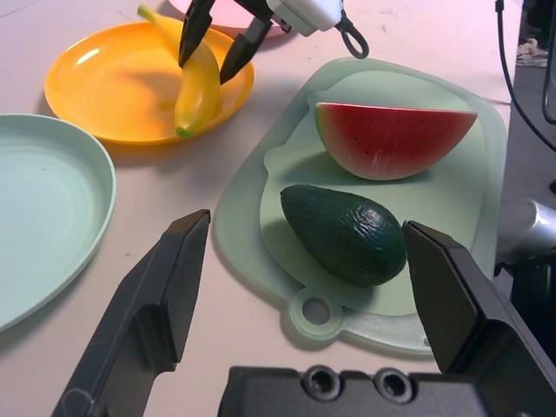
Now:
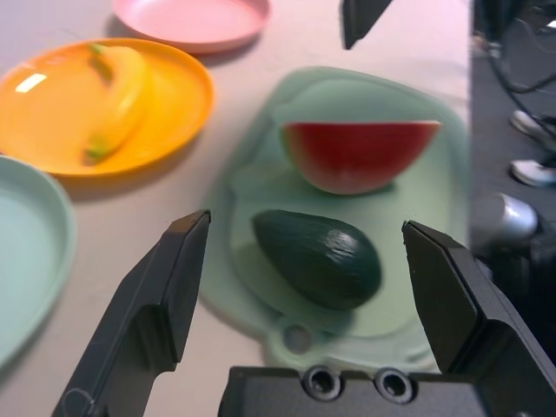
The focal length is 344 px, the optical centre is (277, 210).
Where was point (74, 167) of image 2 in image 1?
[120, 134]
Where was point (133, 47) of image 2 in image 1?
hidden
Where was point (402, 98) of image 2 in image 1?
[442, 93]
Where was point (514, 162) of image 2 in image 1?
out of view
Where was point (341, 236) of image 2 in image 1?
[368, 212]
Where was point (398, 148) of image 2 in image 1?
[433, 137]
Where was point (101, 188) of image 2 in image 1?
[143, 156]
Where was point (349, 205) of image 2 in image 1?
[379, 191]
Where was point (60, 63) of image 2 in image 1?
[115, 40]
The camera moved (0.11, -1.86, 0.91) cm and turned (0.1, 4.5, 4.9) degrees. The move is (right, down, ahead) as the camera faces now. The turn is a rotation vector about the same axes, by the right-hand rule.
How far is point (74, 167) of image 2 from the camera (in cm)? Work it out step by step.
In image 1: (120, 134)
Lens distortion: small
Without the rotation = (120, 134) rotated by (-0.1, -4.5, -4.9) degrees = (80, 147)
Disparity in y = 147 − 167 = -20 px
Pixels from centre = 147 − 210 = -63 px
Depth = (focal length × move down − pixels from centre × move ahead) ÷ disparity = (344 × (-1.86) − (-63) × 0.91) ÷ (-20) = (-639.84 − (-57.33)) ÷ (-20) = -582.51 ÷ (-20) = 29.1 cm
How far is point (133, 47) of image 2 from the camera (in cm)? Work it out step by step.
In image 1: hidden, so can't triangulate
Estimated depth ≈ 38.9 cm
